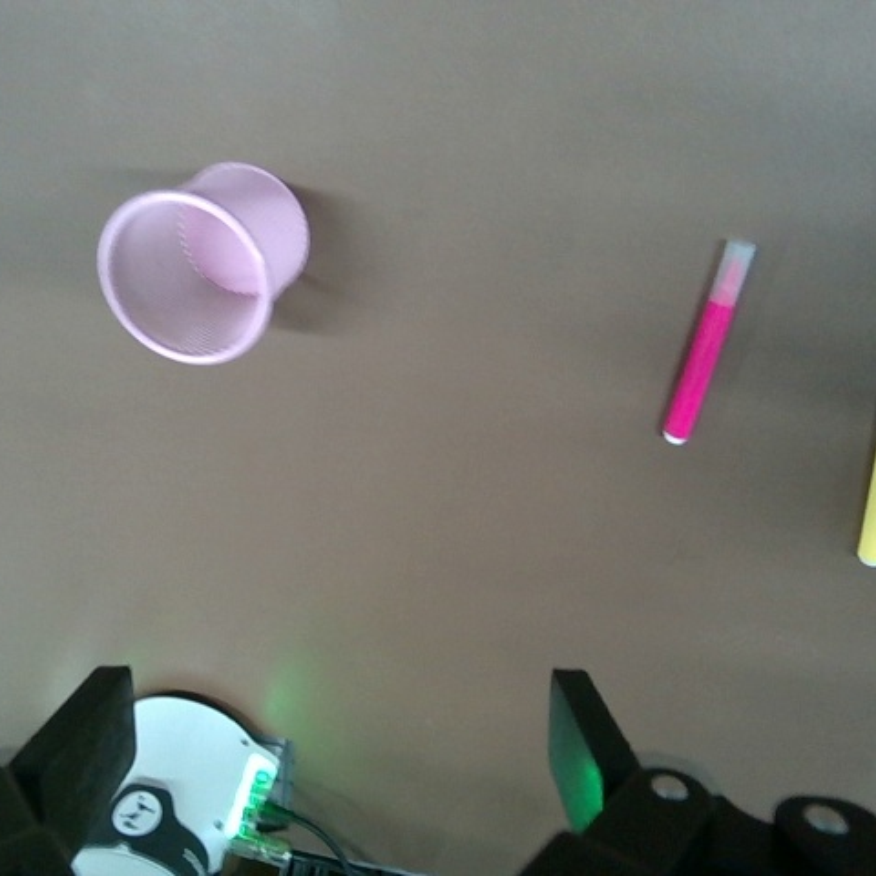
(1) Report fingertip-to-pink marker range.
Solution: 354 mm
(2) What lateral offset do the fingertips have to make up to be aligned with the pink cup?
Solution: left: 106 mm
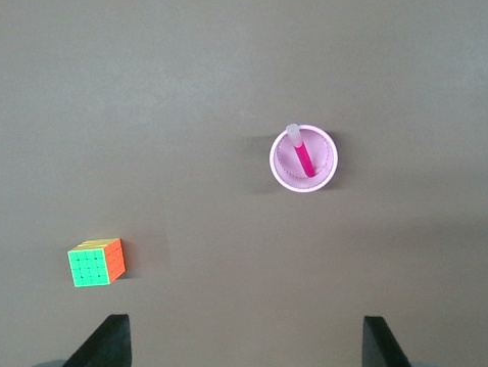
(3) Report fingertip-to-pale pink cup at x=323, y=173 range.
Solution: 434 mm
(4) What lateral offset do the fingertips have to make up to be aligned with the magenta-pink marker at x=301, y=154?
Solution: right: 52 mm
